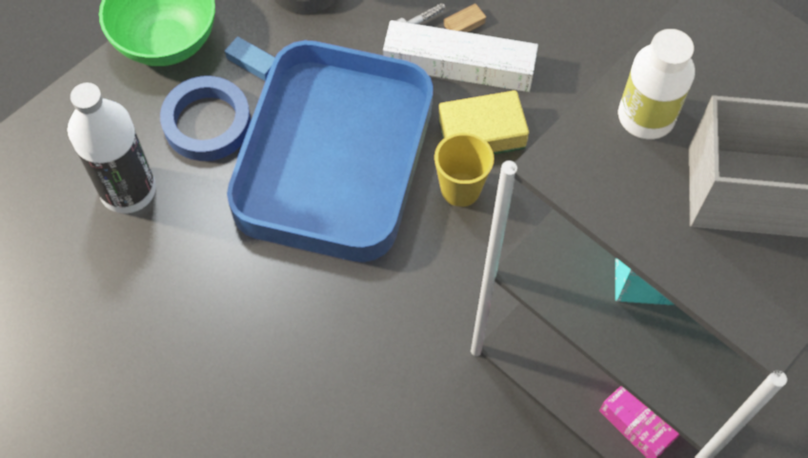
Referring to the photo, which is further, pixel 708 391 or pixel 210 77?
pixel 210 77

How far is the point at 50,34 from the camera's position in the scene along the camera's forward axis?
8.053 feet

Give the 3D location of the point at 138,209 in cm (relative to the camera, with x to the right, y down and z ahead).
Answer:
(-31.4, -2.3, 133.0)

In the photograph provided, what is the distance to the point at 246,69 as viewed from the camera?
1417 mm

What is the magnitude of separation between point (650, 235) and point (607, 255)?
0.22 m

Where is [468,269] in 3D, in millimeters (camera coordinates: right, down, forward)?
(74, 47, 1299)

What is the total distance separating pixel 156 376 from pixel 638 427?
0.53 m

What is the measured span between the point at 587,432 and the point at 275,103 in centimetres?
55.0

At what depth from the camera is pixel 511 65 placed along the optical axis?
4.516 ft

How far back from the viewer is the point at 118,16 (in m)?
1.42

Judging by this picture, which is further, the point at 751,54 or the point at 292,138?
the point at 292,138

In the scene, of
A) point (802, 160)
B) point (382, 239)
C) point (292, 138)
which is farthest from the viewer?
point (292, 138)

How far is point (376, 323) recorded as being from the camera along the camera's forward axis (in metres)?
1.27

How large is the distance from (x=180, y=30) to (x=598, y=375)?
68.4 centimetres

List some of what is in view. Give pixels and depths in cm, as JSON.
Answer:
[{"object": "cup", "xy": [463, 165], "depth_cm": 133.8}, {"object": "bottle", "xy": [657, 85], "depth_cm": 83.3}]

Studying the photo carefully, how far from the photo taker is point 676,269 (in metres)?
0.84

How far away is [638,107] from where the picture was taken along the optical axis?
2.830 ft

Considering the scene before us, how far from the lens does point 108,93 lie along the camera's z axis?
1404 mm
